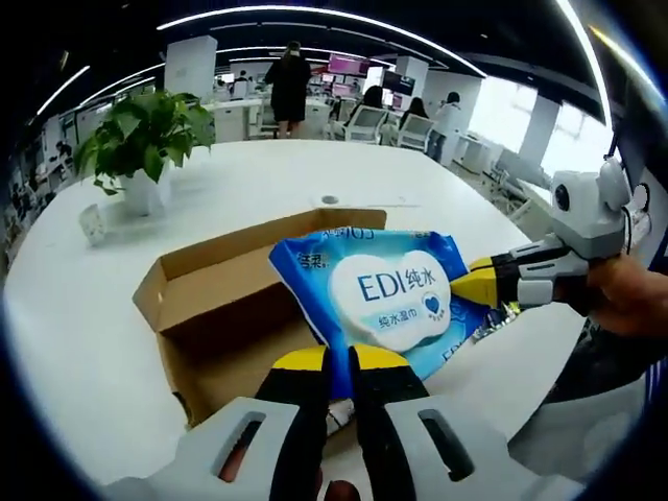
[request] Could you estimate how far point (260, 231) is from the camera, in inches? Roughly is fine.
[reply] 13 in
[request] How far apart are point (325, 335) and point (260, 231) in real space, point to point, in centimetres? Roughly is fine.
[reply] 28 cm
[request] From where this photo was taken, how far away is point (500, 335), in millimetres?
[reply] 295 mm
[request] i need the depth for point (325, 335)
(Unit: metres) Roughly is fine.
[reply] 0.11 m
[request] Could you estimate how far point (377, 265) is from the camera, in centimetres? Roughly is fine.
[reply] 15 cm
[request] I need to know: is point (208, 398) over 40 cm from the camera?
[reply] No
